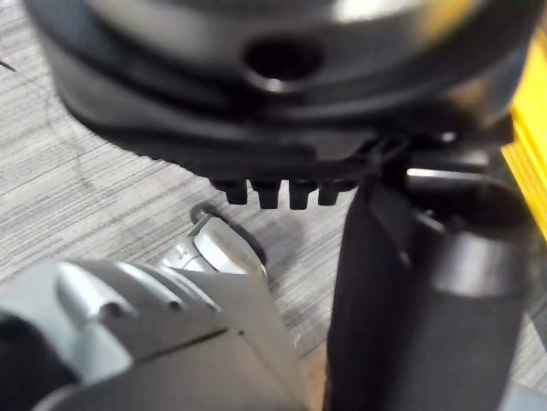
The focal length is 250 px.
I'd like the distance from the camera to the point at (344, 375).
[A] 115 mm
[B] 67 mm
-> [B] 67 mm
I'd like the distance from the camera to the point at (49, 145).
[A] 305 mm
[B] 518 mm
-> [B] 518 mm
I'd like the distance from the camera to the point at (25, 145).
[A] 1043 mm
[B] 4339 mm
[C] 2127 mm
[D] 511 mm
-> [D] 511 mm
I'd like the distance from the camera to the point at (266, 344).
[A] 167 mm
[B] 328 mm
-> [A] 167 mm
